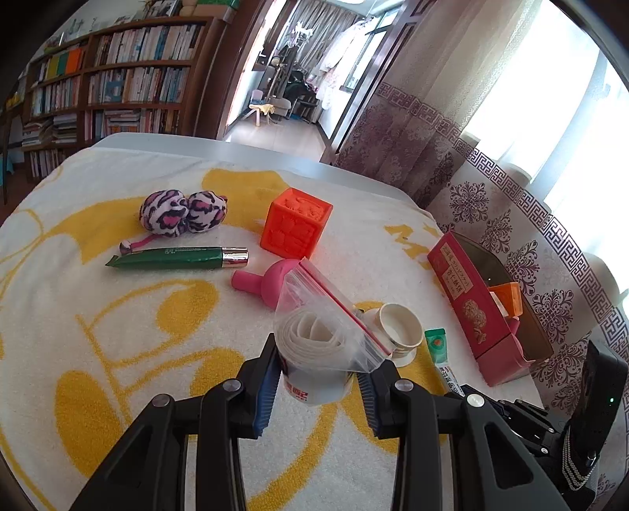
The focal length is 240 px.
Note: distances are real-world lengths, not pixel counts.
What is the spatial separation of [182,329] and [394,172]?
0.621 metres

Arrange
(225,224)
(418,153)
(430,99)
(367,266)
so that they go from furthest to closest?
1. (418,153)
2. (430,99)
3. (367,266)
4. (225,224)

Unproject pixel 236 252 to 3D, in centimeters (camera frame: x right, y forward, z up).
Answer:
(-7.1, 19.9, 2.1)

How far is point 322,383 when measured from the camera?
0.095 metres

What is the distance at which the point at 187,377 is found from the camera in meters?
0.127

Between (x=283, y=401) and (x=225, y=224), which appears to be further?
(x=225, y=224)

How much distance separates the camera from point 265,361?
0.295 ft

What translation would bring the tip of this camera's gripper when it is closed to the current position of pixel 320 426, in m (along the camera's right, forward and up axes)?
(0.002, 0.008, -0.064)

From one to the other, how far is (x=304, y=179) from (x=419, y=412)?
0.404 m

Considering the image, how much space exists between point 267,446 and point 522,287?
507 millimetres

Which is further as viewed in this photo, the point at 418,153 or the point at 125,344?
the point at 418,153

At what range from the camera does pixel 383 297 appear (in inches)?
10.11

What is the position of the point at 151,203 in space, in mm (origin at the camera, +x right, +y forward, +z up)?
(-143, 165, 63)

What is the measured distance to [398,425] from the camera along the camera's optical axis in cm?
6.3

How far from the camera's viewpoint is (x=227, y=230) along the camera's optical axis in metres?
0.238

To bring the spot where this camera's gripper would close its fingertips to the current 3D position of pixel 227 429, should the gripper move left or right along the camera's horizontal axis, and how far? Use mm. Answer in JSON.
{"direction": "left", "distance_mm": 26}

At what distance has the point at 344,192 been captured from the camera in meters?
0.424

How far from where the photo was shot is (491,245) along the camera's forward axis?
47.7cm

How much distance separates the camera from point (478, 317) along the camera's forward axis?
0.254m

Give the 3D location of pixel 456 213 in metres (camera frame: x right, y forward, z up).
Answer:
(0.396, 0.595, 0.183)

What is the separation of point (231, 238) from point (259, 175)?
0.503 ft

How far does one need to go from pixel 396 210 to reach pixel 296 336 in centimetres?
43.3

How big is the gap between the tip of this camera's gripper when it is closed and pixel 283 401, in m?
0.053

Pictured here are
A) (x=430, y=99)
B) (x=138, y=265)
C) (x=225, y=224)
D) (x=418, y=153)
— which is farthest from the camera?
(x=418, y=153)

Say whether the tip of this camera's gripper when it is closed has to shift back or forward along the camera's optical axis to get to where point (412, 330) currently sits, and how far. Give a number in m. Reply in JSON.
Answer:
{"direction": "forward", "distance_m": 0.081}

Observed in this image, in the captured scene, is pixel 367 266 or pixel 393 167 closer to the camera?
pixel 367 266

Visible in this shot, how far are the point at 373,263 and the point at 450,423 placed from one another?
0.245 meters
